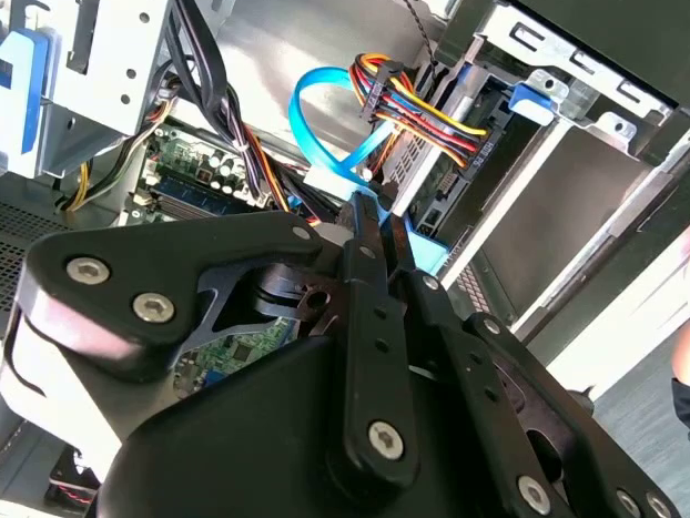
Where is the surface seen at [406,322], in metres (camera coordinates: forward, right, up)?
(0.117, 0.016, -0.017)

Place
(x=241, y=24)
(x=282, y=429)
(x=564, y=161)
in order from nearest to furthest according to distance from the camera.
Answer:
(x=282, y=429)
(x=564, y=161)
(x=241, y=24)

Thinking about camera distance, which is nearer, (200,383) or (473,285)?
(473,285)

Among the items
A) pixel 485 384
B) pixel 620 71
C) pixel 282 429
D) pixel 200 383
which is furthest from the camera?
pixel 200 383

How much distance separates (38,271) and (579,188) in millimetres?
252

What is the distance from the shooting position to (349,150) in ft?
1.10

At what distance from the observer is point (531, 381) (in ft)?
0.34

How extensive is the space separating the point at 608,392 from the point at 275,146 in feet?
5.93

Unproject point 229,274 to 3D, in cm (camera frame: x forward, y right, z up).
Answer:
(9.3, -2.5, -0.3)

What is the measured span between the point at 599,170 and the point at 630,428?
2007 millimetres

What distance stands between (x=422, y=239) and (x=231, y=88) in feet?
0.48

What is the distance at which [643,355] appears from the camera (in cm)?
45.9

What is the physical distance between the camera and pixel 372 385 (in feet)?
0.24

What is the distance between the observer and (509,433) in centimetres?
7.7

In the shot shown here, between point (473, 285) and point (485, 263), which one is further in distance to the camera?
point (485, 263)

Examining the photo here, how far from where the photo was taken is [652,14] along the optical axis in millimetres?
142

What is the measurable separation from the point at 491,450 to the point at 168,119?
319 millimetres

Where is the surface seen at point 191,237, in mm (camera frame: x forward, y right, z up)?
(90, -32, 4)

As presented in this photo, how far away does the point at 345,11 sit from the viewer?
0.949 feet

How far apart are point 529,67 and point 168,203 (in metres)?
0.26

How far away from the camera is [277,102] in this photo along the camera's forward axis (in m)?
0.32

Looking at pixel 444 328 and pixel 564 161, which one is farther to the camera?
pixel 564 161

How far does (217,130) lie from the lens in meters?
0.26
